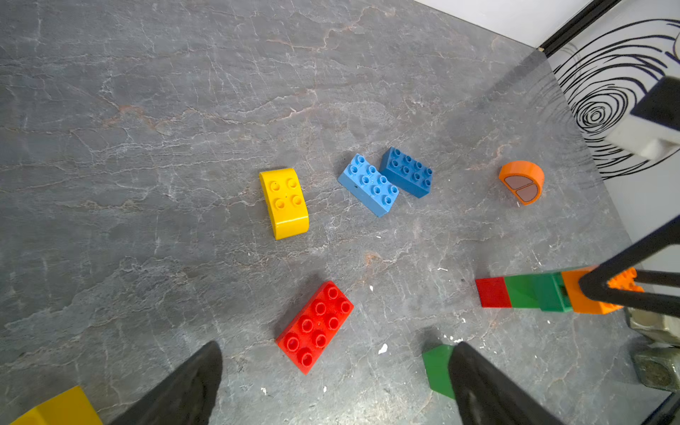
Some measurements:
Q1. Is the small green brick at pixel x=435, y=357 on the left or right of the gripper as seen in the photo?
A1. right

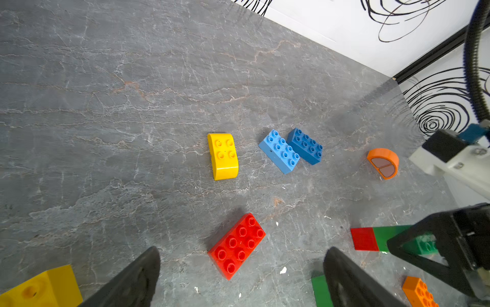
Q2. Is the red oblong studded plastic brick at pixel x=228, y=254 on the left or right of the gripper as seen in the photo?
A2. left

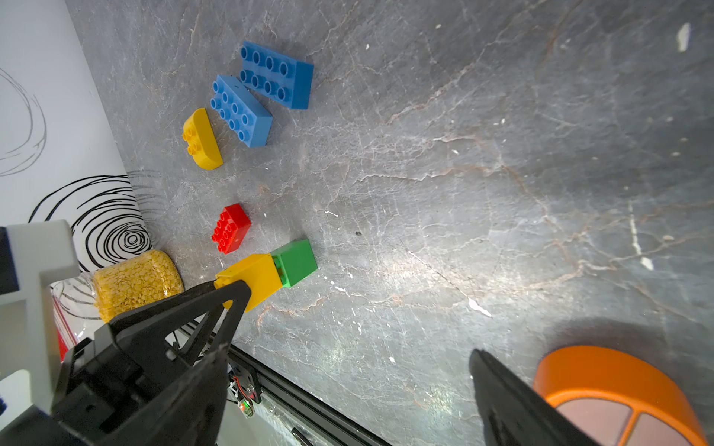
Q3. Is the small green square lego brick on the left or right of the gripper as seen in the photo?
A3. left

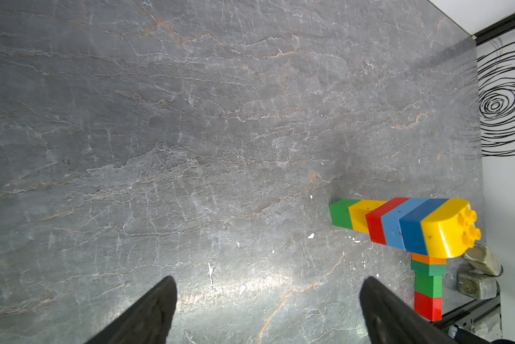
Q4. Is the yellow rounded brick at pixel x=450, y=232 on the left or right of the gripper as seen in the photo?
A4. right

